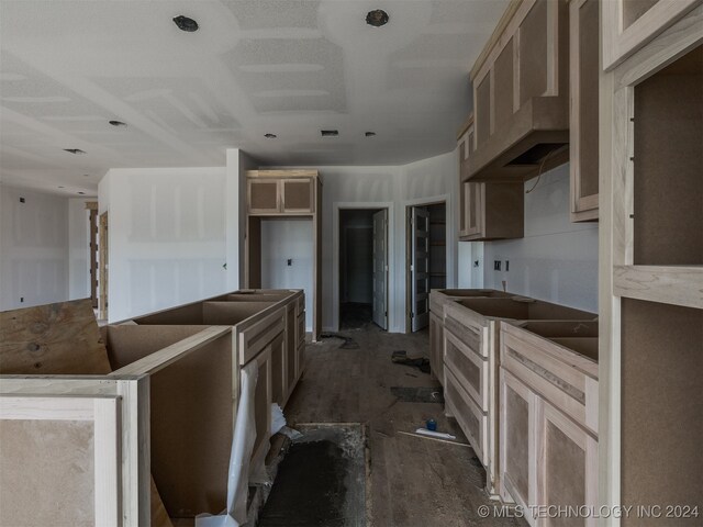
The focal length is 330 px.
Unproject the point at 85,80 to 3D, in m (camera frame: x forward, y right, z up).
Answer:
(2.65, -2.13, 1.47)

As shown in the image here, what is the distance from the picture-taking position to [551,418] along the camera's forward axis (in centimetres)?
121

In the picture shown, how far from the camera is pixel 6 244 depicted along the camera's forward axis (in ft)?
21.3

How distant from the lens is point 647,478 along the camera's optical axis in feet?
2.57

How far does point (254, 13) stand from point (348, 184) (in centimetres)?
340

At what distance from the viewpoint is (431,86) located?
2742 millimetres

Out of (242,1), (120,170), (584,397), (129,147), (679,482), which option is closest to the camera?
(679,482)

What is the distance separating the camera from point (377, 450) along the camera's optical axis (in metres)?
2.10

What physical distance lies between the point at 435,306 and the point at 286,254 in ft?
10.1

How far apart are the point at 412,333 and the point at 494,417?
3.49 meters

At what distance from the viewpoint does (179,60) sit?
2385mm

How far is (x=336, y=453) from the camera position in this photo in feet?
6.73

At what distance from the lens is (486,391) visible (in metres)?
1.71

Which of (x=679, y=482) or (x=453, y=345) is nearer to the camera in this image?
(x=679, y=482)

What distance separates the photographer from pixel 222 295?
2.83 meters

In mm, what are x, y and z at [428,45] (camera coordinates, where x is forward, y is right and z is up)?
(2203, 516, 1452)

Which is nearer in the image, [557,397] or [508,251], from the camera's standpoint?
[557,397]

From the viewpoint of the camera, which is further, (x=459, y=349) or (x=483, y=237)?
(x=483, y=237)

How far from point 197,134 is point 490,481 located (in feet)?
13.8

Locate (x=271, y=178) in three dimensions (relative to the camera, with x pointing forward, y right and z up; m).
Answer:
(4.59, -1.10, 1.18)

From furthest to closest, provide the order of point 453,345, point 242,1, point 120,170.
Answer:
1. point 120,170
2. point 453,345
3. point 242,1

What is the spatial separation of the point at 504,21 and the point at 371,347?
361cm

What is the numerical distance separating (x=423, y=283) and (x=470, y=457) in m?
3.52
